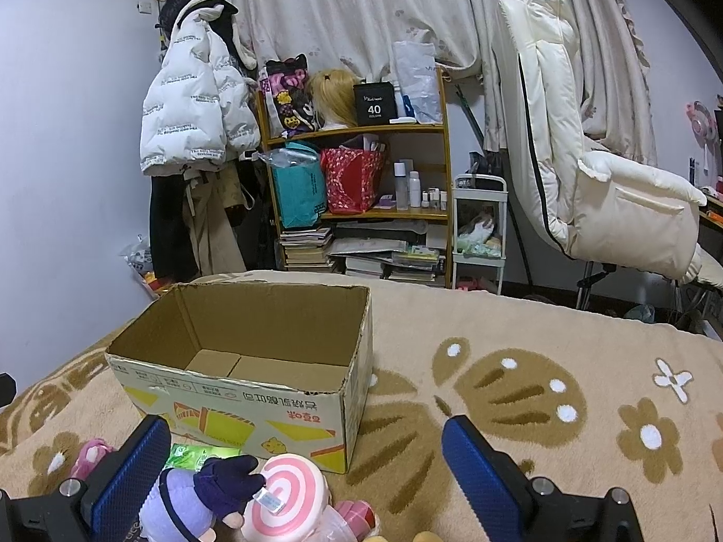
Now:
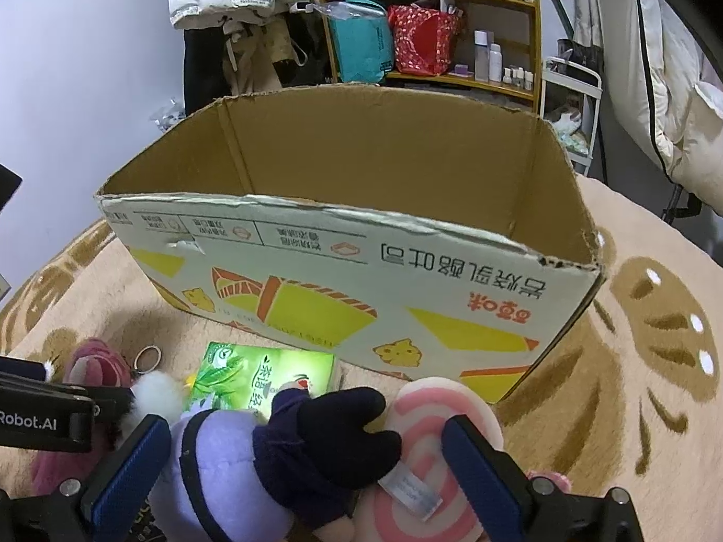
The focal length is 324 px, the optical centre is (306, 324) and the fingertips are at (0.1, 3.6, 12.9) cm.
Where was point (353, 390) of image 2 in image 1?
[239, 459]
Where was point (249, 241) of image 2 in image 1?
[190, 390]
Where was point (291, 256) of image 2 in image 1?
[209, 398]
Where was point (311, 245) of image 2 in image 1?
[216, 393]
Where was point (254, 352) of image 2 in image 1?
[198, 448]
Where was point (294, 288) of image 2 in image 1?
[214, 413]
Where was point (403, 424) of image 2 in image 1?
[267, 473]
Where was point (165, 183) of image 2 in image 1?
[143, 345]
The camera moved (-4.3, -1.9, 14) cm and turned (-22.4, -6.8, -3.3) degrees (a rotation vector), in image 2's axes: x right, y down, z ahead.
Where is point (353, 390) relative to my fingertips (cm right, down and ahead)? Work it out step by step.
In image 1: (239, 459)
Lens distortion: too large to triangulate
Depth by eye ≈ 11.7 cm
Right of the camera = (x - centre x) * depth / focal length = (353 - 306) * 11.7 / 324 = 1.7 cm
Down from the camera = (y - centre y) * depth / focal length = (390 - 324) * 11.7 / 324 = 2.4 cm
From the fingertips = (right, down, depth) - fingertips = (1.7, 2.4, 11.7) - (0.1, 3.6, 12.9) = (1.6, -1.2, -1.2) cm
Between the fingers? maybe
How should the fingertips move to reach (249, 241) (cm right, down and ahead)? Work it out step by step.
In image 1: (190, 390)
Lens distortion: too large to triangulate
Depth by eye ≈ 12.6 cm
Right of the camera = (x - centre x) * depth / focal length = (249 - 306) * 12.6 / 324 = -2.2 cm
Down from the camera = (y - centre y) * depth / focal length = (241 - 324) * 12.6 / 324 = -3.2 cm
From the fingertips = (right, down, depth) - fingertips = (-2.2, -3.2, 12.6) - (0.1, 3.6, 12.9) = (-2.3, -6.8, -0.3) cm
Between the fingers? no
